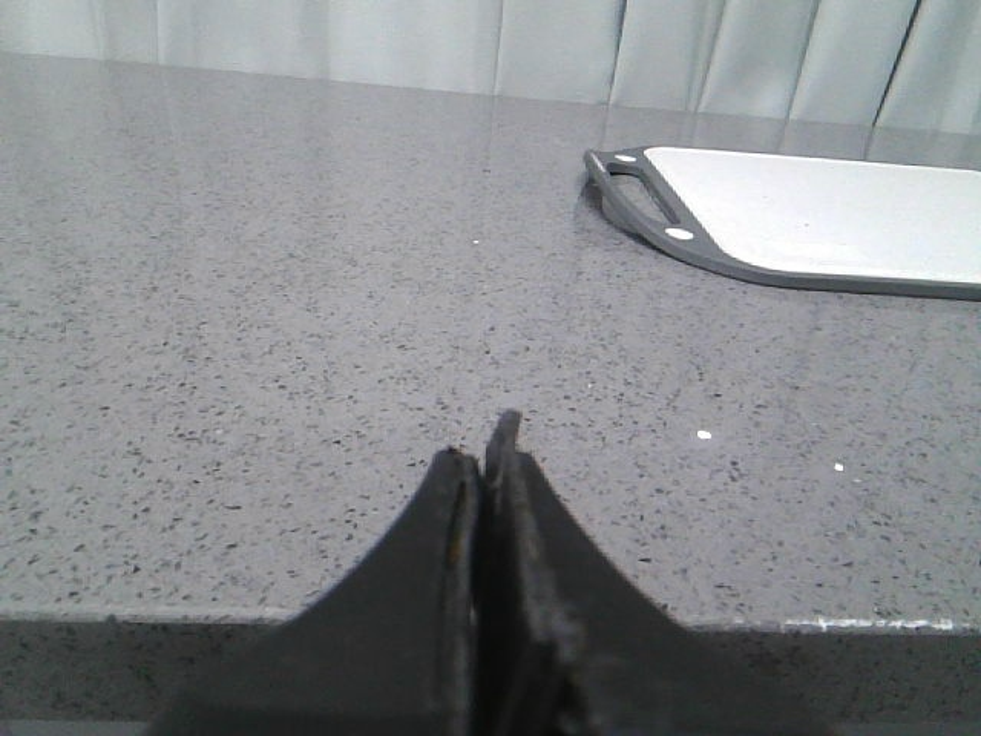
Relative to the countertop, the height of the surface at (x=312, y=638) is 9.4cm.
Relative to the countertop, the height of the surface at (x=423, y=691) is 9.7cm.
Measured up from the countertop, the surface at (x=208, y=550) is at 0.0cm.
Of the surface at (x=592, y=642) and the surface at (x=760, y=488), the surface at (x=592, y=642) is higher.
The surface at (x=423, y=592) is 9.0cm above the countertop.
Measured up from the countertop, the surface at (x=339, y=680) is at 9.7cm.
